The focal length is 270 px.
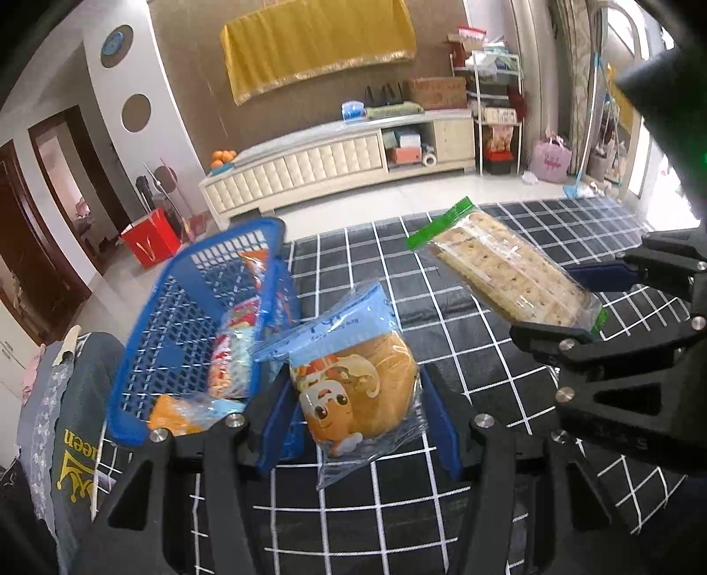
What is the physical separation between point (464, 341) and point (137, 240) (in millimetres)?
2075

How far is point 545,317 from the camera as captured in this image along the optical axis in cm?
11.7

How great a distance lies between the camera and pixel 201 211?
1.787 metres

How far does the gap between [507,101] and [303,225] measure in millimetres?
1434

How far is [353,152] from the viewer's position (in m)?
1.367

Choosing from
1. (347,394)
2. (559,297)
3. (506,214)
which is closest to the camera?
(347,394)

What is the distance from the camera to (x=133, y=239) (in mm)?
1392

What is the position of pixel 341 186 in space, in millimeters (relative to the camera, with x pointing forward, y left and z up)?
(1503, 99, 650)

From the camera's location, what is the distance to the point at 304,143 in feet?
4.237

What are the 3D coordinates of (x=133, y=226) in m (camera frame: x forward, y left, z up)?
(1.343, 1.553, 0.485)

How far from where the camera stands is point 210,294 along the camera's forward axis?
0.343 metres

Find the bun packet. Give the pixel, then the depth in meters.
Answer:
[354, 389], 0.088 meters

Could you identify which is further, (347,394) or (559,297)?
(559,297)

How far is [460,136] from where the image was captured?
52.30 inches

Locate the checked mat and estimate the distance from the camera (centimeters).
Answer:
(442,496), 17.6 centimeters

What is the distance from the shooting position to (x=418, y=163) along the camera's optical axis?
1.464 meters

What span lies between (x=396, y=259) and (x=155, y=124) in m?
2.064

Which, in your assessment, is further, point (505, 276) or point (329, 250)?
point (329, 250)

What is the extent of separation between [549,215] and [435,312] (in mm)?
333
